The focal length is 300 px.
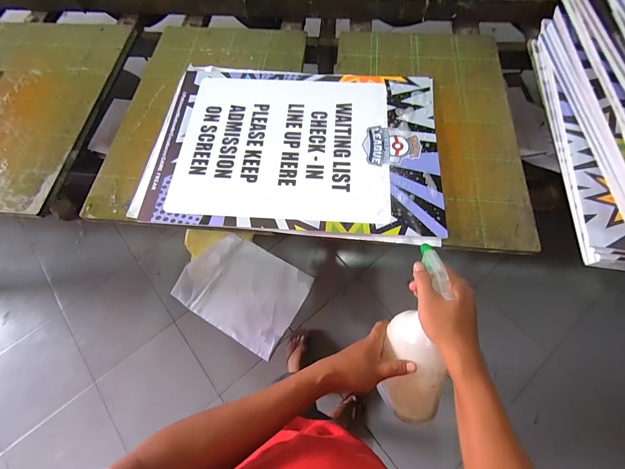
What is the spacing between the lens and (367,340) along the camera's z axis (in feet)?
1.43

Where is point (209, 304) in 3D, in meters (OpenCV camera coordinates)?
(-0.497, 0.335, 1.432)

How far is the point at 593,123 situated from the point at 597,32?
16.6cm

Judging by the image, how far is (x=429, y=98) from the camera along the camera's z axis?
67.7 cm

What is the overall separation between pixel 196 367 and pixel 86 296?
2.116 ft

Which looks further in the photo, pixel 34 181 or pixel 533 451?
pixel 533 451

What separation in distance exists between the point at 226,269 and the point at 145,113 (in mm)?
895

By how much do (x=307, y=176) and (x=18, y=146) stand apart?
650 millimetres

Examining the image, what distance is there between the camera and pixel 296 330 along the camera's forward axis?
134.2cm

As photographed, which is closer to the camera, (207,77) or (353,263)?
(207,77)

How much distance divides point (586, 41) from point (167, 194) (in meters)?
0.86

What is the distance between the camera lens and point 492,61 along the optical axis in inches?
28.38

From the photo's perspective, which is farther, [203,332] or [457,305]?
[203,332]

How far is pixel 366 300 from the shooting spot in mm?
1459

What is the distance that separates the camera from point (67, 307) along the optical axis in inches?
55.31

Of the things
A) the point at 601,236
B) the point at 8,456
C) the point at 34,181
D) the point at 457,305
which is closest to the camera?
the point at 457,305

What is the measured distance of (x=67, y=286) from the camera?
147.3 centimetres

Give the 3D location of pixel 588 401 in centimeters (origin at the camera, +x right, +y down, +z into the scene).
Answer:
(108.0, 65.3, 116.3)

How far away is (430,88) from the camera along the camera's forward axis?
691 mm

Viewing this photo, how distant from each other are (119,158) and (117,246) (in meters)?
1.09

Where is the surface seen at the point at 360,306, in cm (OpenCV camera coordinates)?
(23.7, 35.1, 145.7)

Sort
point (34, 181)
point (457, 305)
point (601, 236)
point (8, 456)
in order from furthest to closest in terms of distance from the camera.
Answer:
point (8, 456), point (34, 181), point (601, 236), point (457, 305)

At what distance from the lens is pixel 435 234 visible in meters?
0.55
